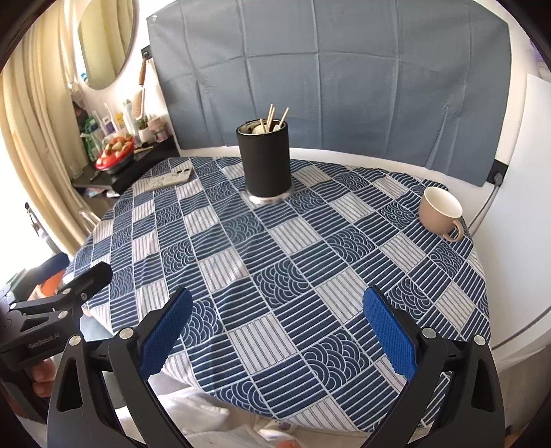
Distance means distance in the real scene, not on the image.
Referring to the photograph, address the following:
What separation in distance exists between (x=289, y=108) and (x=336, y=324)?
0.556m

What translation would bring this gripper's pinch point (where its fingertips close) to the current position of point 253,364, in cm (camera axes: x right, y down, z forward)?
(-3.0, 14.4, 11.3)

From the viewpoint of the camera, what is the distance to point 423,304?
0.867 ft

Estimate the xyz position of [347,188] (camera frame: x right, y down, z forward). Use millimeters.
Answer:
(172, -97, 477)

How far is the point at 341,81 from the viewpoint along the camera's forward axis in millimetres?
434

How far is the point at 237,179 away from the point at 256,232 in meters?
0.210

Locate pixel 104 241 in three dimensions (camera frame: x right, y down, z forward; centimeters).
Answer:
(-46.2, 3.3, 43.9)

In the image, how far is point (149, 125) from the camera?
25.59 inches

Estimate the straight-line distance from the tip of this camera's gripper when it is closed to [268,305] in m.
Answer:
0.191

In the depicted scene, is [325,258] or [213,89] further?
[213,89]

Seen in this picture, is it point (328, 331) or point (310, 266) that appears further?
point (310, 266)

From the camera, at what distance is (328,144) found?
1.933 ft

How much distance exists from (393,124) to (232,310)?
0.591m

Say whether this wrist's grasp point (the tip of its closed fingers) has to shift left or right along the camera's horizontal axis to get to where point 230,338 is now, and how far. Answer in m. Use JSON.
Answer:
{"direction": "left", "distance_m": 0.064}

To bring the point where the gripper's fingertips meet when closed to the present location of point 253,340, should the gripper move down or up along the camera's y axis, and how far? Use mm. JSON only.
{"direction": "down", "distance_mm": 118}

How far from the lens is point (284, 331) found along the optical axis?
10.75 inches

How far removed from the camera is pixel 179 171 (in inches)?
24.22

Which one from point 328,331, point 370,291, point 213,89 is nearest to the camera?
point 370,291

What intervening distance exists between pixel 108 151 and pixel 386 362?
907mm

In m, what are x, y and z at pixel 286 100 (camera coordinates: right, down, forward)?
(0.033, -0.366, 0.525)

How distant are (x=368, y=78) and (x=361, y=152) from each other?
231 millimetres

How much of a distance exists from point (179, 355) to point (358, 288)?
0.959ft

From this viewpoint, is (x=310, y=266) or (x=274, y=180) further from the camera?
(x=274, y=180)

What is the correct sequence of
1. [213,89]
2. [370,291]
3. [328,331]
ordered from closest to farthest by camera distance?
[370,291]
[328,331]
[213,89]

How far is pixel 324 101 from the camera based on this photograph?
493mm

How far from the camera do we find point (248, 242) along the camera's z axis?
39.4 centimetres

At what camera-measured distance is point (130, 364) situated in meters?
0.049
